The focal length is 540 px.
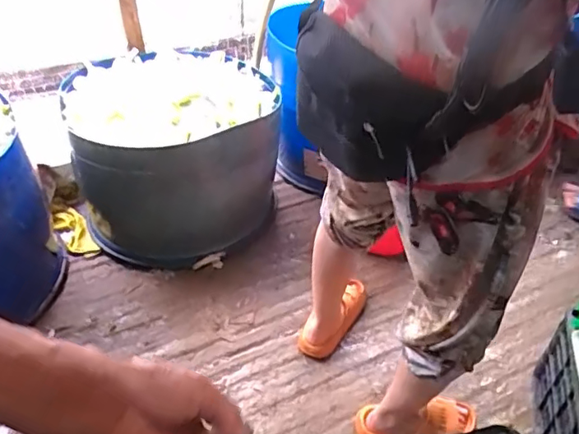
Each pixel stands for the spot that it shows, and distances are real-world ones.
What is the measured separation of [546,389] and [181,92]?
3.769ft

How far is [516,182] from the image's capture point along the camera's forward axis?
0.63 metres

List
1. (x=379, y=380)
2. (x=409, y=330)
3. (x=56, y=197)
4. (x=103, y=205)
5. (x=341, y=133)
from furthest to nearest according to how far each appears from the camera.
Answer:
1. (x=56, y=197)
2. (x=103, y=205)
3. (x=379, y=380)
4. (x=409, y=330)
5. (x=341, y=133)

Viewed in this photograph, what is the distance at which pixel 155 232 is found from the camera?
1337 mm

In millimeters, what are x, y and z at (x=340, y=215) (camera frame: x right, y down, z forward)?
(93, -2, 1001)

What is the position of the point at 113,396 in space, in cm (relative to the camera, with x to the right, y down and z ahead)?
(-10.8, 11.0, 33.3)

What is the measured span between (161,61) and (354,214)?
3.107ft

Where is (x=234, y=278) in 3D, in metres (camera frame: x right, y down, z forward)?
(-0.143, 0.160, 1.419)

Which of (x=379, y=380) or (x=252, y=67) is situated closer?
(x=379, y=380)

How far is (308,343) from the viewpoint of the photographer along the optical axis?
1.27 metres

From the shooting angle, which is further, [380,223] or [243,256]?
[243,256]

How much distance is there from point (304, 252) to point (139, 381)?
3.852 feet

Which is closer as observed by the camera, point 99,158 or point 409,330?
point 409,330

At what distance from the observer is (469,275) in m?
0.73

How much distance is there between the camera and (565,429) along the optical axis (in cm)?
102.7

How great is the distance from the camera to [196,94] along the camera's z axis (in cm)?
144.3

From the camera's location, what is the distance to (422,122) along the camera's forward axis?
1.757 ft

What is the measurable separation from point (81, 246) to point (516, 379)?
3.794ft

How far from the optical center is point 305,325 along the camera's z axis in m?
1.30

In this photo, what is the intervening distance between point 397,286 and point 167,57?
930 millimetres

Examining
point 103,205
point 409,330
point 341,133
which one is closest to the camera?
point 341,133

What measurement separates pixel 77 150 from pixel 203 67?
0.46 metres

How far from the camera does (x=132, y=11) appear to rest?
1537 millimetres
